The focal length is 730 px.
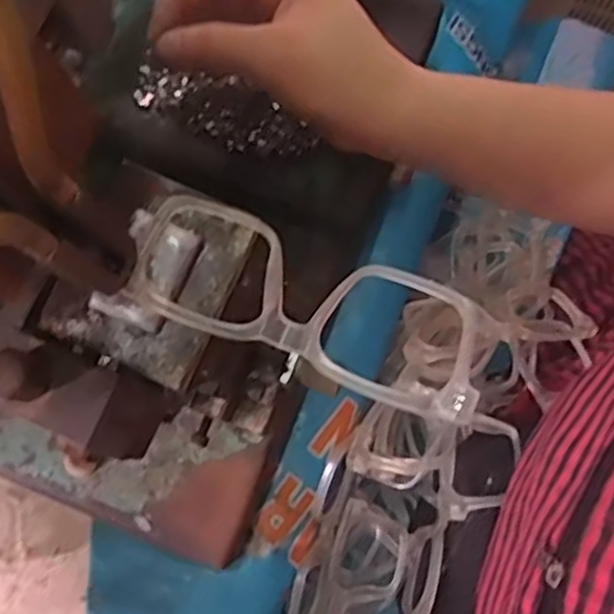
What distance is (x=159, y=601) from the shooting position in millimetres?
427

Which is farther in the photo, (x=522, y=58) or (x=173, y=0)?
(x=522, y=58)

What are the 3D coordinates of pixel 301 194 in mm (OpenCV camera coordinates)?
(-4, -65, 423)

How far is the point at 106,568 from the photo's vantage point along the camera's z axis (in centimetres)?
43.5

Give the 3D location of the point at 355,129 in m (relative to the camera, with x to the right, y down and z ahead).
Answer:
(0.023, -0.083, 0.341)

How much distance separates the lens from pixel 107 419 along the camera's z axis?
10.89 inches

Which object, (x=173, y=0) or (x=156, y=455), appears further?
(x=156, y=455)

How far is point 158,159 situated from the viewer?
0.42m

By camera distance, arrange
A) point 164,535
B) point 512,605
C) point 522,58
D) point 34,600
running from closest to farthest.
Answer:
point 512,605, point 164,535, point 34,600, point 522,58

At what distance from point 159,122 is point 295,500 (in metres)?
0.24

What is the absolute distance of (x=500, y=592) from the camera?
1.157 ft

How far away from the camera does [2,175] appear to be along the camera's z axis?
19.1cm

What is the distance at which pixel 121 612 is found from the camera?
0.43 metres

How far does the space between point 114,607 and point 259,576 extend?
0.09m

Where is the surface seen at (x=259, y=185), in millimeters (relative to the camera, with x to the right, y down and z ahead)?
(-28, -71, 422)

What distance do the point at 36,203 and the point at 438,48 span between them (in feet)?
1.17

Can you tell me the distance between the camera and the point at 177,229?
0.919 ft

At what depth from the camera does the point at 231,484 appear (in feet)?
1.33

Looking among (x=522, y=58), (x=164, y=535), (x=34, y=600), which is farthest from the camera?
(x=522, y=58)

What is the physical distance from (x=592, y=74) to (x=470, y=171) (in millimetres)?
409

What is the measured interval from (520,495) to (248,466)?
0.15 metres

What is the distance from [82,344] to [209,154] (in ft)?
0.58
